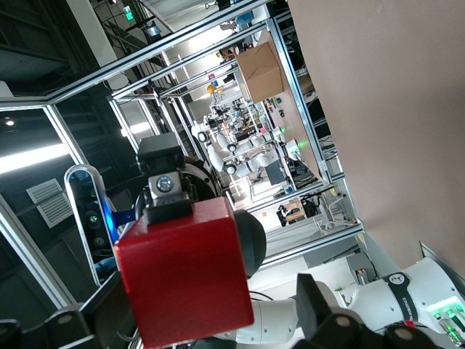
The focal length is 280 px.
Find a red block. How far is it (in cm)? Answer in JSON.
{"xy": [182, 265], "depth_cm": 12.5}
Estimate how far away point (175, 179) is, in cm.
14.7
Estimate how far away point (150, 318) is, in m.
0.128
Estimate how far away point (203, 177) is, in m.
0.293
